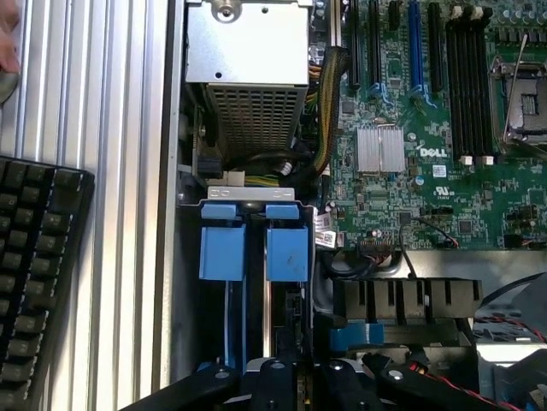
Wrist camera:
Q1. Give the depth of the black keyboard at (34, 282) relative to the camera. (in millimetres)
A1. approx. 279 millimetres

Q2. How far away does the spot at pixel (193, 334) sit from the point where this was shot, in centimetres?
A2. approx. 18.2 centimetres

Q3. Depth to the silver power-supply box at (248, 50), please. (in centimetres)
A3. approx. 17.0 centimetres

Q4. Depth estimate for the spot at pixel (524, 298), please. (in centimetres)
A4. approx. 26.8 centimetres

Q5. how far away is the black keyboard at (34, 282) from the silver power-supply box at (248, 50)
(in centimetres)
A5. approx. 25.9 centimetres

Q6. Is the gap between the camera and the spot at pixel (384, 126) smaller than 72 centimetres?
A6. yes

